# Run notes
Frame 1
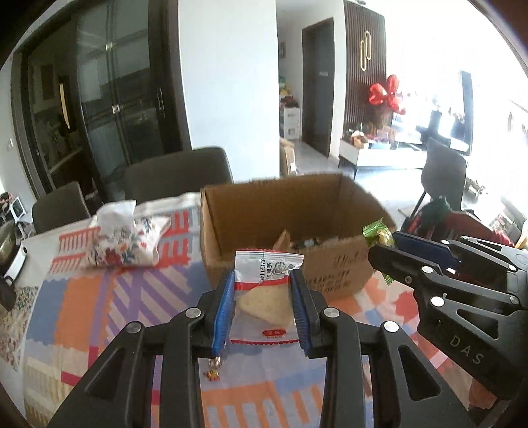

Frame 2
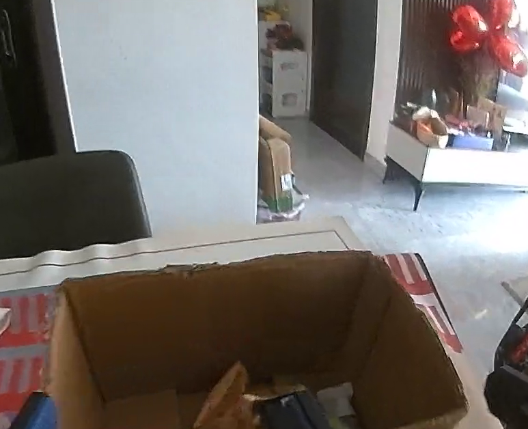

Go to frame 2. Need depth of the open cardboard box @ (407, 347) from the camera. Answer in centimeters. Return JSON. {"answer_cm": 26.4}
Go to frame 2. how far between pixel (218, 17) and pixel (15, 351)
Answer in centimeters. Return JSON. {"answer_cm": 108.8}
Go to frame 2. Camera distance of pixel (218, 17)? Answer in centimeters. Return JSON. {"answer_cm": 116.2}
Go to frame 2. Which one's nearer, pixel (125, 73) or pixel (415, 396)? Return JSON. {"answer": "pixel (415, 396)"}
